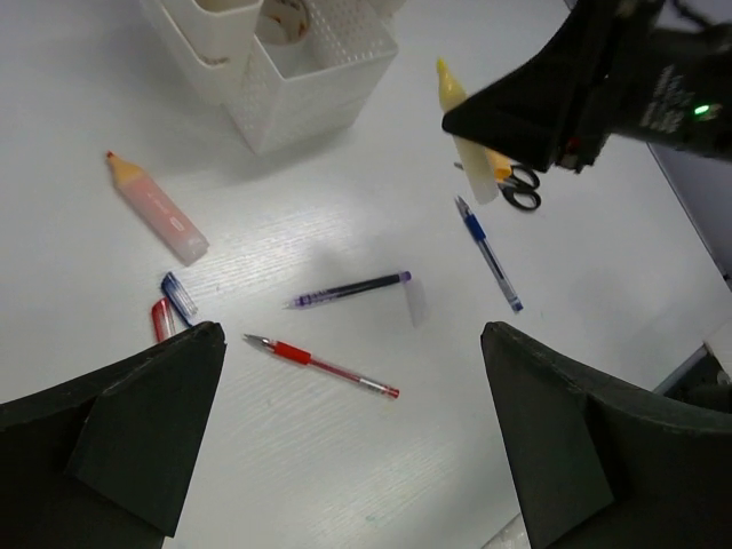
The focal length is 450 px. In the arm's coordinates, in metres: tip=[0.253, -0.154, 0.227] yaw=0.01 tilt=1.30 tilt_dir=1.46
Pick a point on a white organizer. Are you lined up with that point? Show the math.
White organizer: pixel (278, 111)
Going straight down, the gripper lands at: (250, 402)
Offset right in the picture ≈ -0.010 m, ignoring height (the point only appears right of the landing spot because of the viewpoint)
Offset up in the picture ≈ 0.206 m
Picture right, in the arm's axes = (cos(yaw), sin(yaw)) = (cos(0.01), sin(0.01)) = (1.000, 0.010)
Picture up, in the arm's axes = (-sin(yaw), cos(yaw)) = (-0.010, 1.000)
Move = offset right · picture right + offset up · picture up = -0.010 · (1.000, 0.010) + 0.206 · (-0.010, 1.000) = (-0.012, 0.206) m
New position = tip + move = (0.253, -0.154) + (-0.012, 0.206) = (0.241, 0.052) m
Distance to move = √((-0.012)² + 0.206²) = 0.206 m
Lined up (within 0.02 m)? 0.206 ≥ 0.02, so no
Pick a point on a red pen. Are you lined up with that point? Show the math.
Red pen: pixel (280, 349)
Going straight down, the gripper lands at: (250, 402)
Offset right in the picture ≈ 0.018 m
Offset up in the picture ≈ 0.040 m
Picture right, in the arm's axes = (cos(yaw), sin(yaw)) = (cos(0.01), sin(0.01)) = (1.000, 0.010)
Picture up, in the arm's axes = (-sin(yaw), cos(yaw)) = (-0.010, 1.000)
Move = offset right · picture right + offset up · picture up = 0.018 · (1.000, 0.010) + 0.040 · (-0.010, 1.000) = (0.018, 0.040) m
New position = tip + move = (0.253, -0.154) + (0.018, 0.040) = (0.271, -0.114) m
Distance to move = √(0.018² + 0.040²) = 0.044 m
Lined up (within 0.02 m)? 0.044 ≥ 0.02, so no
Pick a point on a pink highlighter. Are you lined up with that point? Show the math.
Pink highlighter: pixel (145, 197)
Going straight down, the gripper lands at: (250, 402)
Offset right in the picture ≈ -0.095 m
Offset up in the picture ≈ 0.144 m
Picture right, in the arm's axes = (cos(yaw), sin(yaw)) = (cos(0.01), sin(0.01)) = (1.000, 0.010)
Picture up, in the arm's axes = (-sin(yaw), cos(yaw)) = (-0.010, 1.000)
Move = offset right · picture right + offset up · picture up = -0.095 · (1.000, 0.010) + 0.144 · (-0.010, 1.000) = (-0.096, 0.143) m
New position = tip + move = (0.253, -0.154) + (-0.096, 0.143) = (0.157, -0.011) m
Distance to move = √((-0.096)² + 0.143²) = 0.172 m
Lined up (within 0.02 m)? 0.172 ≥ 0.02, so no
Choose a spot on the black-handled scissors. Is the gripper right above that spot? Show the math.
Black-handled scissors: pixel (517, 189)
Going straight down, the gripper lands at: (250, 402)
Offset right in the picture ≈ 0.283 m
Offset up in the picture ≈ 0.252 m
Picture right, in the arm's axes = (cos(yaw), sin(yaw)) = (cos(0.01), sin(0.01)) = (1.000, 0.010)
Picture up, in the arm's axes = (-sin(yaw), cos(yaw)) = (-0.010, 1.000)
Move = offset right · picture right + offset up · picture up = 0.283 · (1.000, 0.010) + 0.252 · (-0.010, 1.000) = (0.280, 0.255) m
New position = tip + move = (0.253, -0.154) + (0.280, 0.255) = (0.533, 0.101) m
Distance to move = √(0.280² + 0.255²) = 0.379 m
Lined up (within 0.02 m)? 0.379 ≥ 0.02, so no
